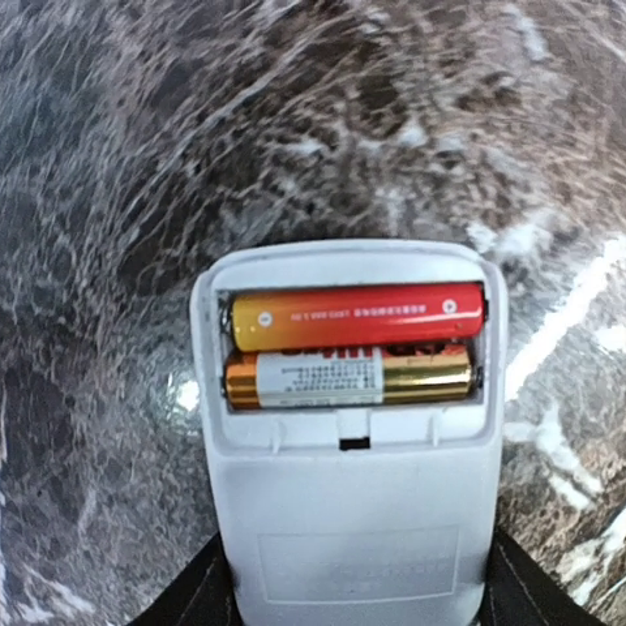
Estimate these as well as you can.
What two moves in the plane perpendicular to the gripper's axis would put the TCP in line with the white remote control at 368,534 (millimeters)? Answer in JSON. Positive means left and down.
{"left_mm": -1, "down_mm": -22}
Give the depth of the white remote control at 368,534 relative to the camera. Measure in millimeters. Answer in JSON.
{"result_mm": 72}
